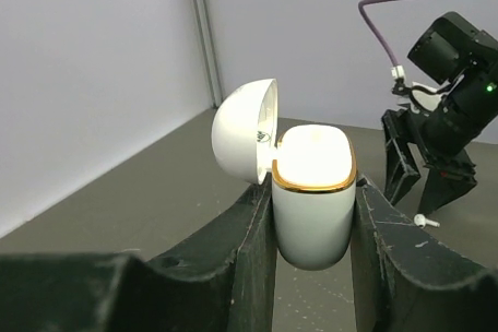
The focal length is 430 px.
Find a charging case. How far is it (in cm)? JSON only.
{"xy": [311, 164], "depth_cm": 11.6}
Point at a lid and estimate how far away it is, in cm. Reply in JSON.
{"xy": [244, 131], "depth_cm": 12.4}
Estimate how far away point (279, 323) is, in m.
0.433
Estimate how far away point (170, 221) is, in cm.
60.6
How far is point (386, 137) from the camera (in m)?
0.552
